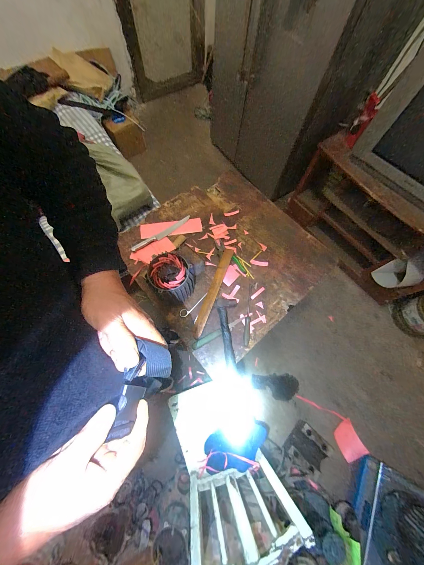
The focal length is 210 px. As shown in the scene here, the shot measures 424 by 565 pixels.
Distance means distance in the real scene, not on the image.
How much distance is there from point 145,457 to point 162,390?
1.049 feet

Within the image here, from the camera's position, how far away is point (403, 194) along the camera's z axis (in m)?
1.10

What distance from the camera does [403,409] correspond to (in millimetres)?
1290

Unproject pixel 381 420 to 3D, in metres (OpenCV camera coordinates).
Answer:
(1.000, 0.813, 1.246)

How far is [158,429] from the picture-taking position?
118.5cm

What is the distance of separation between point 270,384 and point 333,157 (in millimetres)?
1407

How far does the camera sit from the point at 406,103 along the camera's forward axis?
2.881 ft

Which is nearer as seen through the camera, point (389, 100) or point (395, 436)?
point (389, 100)

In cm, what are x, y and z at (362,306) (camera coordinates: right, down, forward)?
(103.7, 16.4, 144.7)

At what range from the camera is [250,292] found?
0.84 m

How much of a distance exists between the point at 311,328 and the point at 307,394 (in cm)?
40.1

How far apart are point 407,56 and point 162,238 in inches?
62.58

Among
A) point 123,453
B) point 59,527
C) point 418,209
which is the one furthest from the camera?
point 418,209

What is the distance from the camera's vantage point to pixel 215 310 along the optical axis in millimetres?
796

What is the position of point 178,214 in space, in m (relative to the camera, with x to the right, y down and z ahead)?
(-0.159, -0.317, 0.965)

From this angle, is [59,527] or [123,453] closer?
[59,527]

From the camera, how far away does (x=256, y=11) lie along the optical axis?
49.2 centimetres

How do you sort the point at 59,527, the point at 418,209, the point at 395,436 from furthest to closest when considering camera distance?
the point at 395,436
the point at 418,209
the point at 59,527

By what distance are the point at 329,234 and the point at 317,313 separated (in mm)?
579

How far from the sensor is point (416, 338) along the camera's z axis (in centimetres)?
140.0

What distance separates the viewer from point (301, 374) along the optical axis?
1302 mm

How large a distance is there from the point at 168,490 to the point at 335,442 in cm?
92.5
